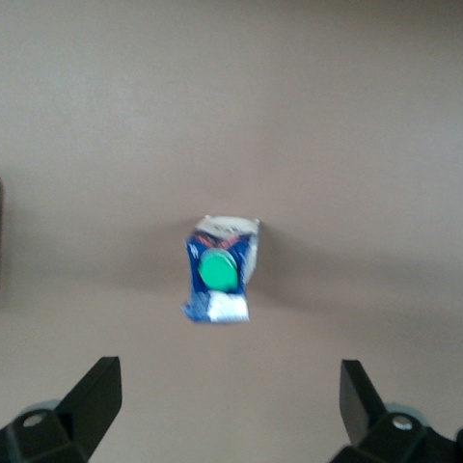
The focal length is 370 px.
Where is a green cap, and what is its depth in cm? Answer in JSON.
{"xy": [216, 265], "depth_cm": 32.7}
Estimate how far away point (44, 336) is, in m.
0.563
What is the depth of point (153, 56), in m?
0.492
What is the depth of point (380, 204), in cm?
51.8
